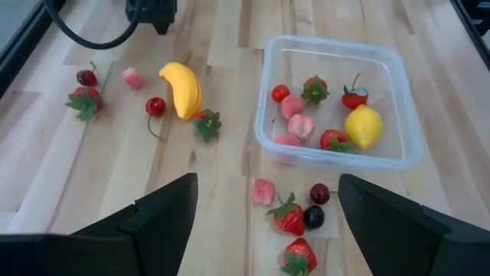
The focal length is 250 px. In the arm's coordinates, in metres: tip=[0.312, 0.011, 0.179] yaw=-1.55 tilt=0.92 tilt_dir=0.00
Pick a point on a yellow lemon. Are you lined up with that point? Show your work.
Yellow lemon: pixel (364, 125)
Where the gripper would land, going straight down: (252, 251)
Error right in the image ≈ 0.130 m
Error up in the image ≈ 0.130 m
Image right, in the arm's axes = (cos(yaw), sin(yaw)) = (cos(-1.55), sin(-1.55)) = (0.021, -1.000)
Image up, in the arm's axes = (-sin(yaw), cos(yaw)) = (1.000, 0.021)
Move = error right * image right + error up * image up = 0.130 * (0.021, -1.000) + 0.130 * (1.000, 0.021) = (0.133, -0.127) m
Target = tip + move = (0.312, 0.011) + (0.133, -0.127) = (0.445, -0.116) m
Length of the move = sqrt(0.133^2 + (-0.127)^2) = 0.184 m
Lined up (within 0.02 m)? 0.184 >= 0.02, so no
